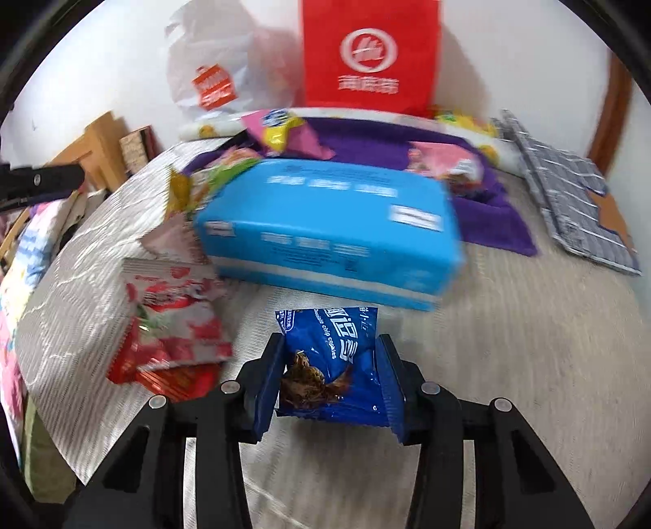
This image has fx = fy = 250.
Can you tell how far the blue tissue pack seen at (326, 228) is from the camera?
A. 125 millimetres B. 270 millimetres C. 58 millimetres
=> A
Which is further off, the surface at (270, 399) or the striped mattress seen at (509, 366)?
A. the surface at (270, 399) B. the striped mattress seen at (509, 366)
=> B
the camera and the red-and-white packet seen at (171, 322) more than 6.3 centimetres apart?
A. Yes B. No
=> A
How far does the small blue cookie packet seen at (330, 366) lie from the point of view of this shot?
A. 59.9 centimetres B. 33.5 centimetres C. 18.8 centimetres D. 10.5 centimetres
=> D
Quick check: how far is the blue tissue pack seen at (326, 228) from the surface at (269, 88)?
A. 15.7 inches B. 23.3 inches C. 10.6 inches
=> A
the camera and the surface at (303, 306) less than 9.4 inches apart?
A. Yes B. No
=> A
